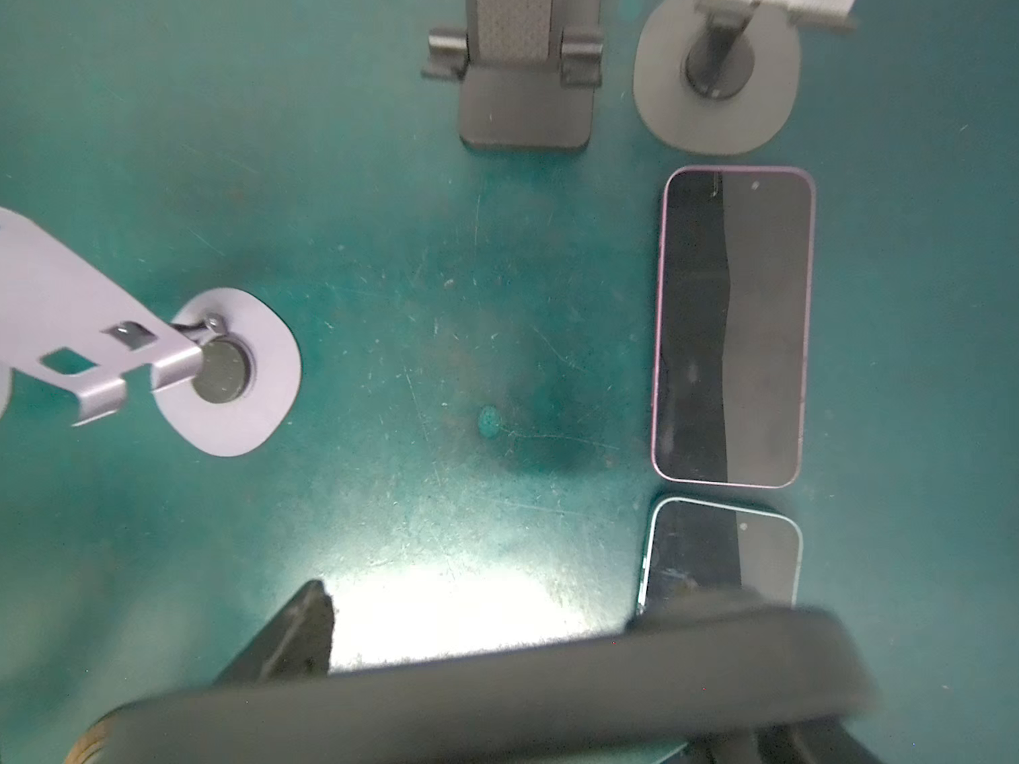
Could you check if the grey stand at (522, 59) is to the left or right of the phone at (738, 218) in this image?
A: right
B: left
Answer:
B: left
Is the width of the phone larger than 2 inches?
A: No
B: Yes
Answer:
B: Yes
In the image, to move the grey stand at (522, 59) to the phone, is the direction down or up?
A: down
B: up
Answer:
A: down
